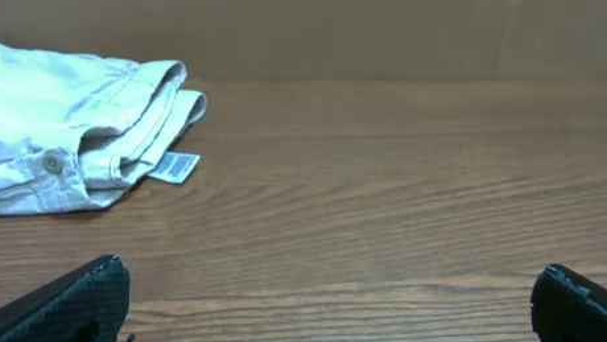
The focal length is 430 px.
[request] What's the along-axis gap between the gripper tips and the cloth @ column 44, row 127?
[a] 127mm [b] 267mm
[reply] b
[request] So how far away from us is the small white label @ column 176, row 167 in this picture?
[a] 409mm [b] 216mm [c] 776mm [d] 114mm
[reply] a
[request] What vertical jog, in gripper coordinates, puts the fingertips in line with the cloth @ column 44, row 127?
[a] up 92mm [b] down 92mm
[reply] b
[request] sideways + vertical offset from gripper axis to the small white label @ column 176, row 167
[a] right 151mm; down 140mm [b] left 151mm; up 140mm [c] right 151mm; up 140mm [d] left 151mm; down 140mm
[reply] d
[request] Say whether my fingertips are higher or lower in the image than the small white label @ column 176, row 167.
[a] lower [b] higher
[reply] a
